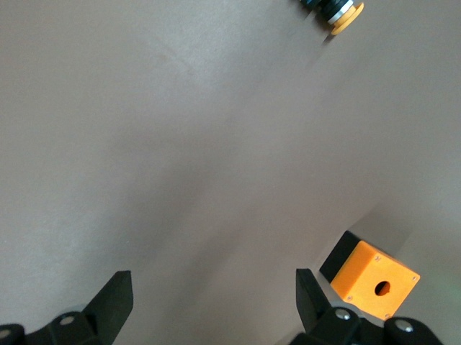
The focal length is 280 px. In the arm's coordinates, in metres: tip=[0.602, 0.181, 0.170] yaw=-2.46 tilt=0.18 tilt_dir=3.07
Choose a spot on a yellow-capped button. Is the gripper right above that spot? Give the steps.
Yellow-capped button: at (338, 11)
Where the gripper would land: (201, 190)
Offset right in the picture ≈ 0.144 m
Offset up in the picture ≈ 0.188 m
Picture right, in the arm's axes = (cos(yaw), sin(yaw)) = (cos(-2.46), sin(-2.46)) = (-0.777, -0.630)
Picture up, in the arm's axes = (-sin(yaw), cos(yaw)) = (0.630, -0.777)
Move = offset right * picture right + offset up * picture up = 0.144 * (-0.777, -0.630) + 0.188 * (0.630, -0.777) = (0.007, -0.237) m
Goal = tip + move = (0.602, 0.181) + (0.007, -0.237) = (0.609, -0.056) m
Distance to move = sqrt(0.007^2 + (-0.237)^2) = 0.237 m
Lined up (within 0.02 m)? 0.237 >= 0.02, so no
